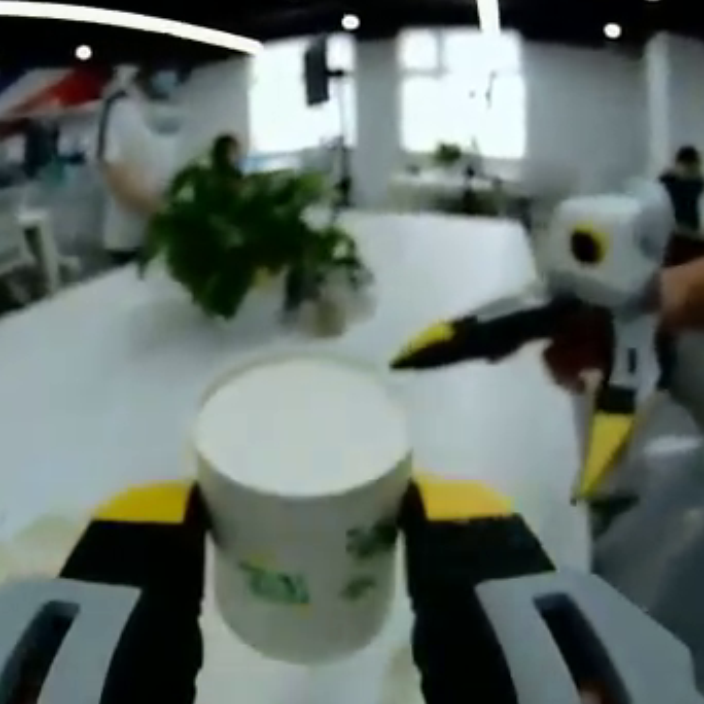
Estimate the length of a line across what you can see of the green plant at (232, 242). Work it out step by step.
Actual size ≈ 39.0 cm
Edges: (147, 234), (358, 254)
Size in the image = √((358 − 147)² + (254 − 234)²) = 212 px
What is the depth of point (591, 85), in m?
3.778
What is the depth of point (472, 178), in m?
2.855
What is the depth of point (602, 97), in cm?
375.8
